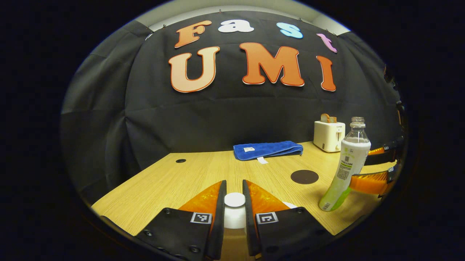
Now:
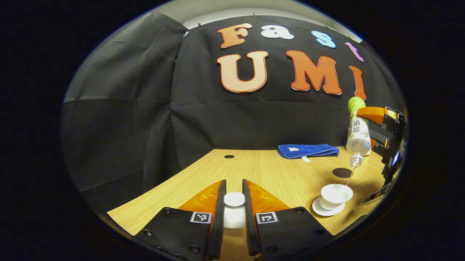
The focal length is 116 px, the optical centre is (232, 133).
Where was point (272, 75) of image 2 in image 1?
[222, 71]
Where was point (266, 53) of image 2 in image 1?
[218, 48]
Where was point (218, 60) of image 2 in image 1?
[170, 60]
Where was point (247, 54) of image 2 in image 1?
[198, 51]
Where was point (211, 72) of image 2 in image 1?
[164, 74]
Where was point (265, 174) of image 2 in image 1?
[208, 181]
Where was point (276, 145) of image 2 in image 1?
[231, 146]
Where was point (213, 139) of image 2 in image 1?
[167, 143]
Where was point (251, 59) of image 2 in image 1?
[201, 57]
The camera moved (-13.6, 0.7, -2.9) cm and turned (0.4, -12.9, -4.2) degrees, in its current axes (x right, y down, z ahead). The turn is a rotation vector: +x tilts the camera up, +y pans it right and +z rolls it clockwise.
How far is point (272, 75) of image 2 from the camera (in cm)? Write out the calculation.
Same point in image 1: (222, 71)
Lens distortion: too large to triangulate
Estimated depth ~ 56.6 cm
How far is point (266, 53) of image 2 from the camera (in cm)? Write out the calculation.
Same point in image 1: (218, 48)
Lens distortion: too large to triangulate
Estimated depth ~ 53.1 cm
